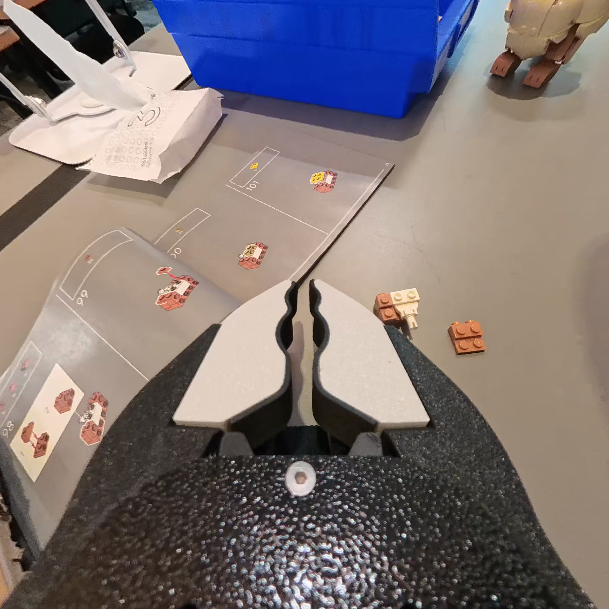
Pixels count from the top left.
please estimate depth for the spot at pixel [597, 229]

Estimated at 17.3 centimeters.

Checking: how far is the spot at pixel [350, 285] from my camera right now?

17.9 centimeters.

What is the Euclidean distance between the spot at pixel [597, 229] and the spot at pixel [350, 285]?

I'd say 17.0 centimeters.

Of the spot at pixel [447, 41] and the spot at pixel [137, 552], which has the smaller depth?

The closer one is the spot at pixel [137, 552].

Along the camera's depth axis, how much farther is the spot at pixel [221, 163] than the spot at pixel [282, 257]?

Something like 6.2 centimeters.

